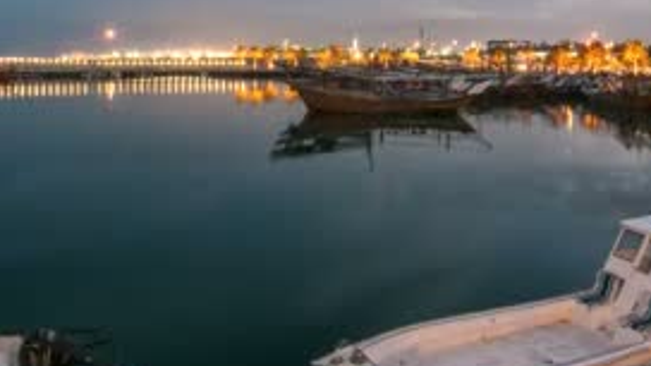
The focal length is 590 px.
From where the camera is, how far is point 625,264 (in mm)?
12045

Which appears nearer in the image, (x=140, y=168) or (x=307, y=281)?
(x=307, y=281)

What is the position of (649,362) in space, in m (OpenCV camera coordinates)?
(4.62, 2.60, 10.56)

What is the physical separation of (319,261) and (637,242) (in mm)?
8239

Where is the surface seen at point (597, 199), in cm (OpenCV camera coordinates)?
(1075, 50, 2806)

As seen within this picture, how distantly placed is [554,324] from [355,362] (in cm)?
432

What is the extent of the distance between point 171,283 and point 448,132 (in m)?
35.4

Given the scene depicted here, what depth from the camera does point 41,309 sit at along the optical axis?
13.3m

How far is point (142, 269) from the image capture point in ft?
54.2

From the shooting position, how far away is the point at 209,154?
119 feet

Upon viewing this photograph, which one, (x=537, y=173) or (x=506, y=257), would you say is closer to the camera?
(x=506, y=257)

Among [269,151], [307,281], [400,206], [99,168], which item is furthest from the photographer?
[269,151]

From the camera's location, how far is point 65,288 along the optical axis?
48.2ft

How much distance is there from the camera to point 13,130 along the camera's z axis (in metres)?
42.0

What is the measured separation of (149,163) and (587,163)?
24135 millimetres

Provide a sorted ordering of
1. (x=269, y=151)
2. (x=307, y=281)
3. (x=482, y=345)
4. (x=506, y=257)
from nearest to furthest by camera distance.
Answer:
1. (x=482, y=345)
2. (x=307, y=281)
3. (x=506, y=257)
4. (x=269, y=151)

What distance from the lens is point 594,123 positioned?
183ft

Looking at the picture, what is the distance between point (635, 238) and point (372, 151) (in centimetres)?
2599

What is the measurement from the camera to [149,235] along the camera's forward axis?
64.6 feet

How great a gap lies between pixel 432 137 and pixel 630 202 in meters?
18.4

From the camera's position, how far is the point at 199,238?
1979cm

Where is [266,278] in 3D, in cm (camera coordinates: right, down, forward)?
(-171, 256, 1646)

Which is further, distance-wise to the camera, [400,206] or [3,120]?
[3,120]
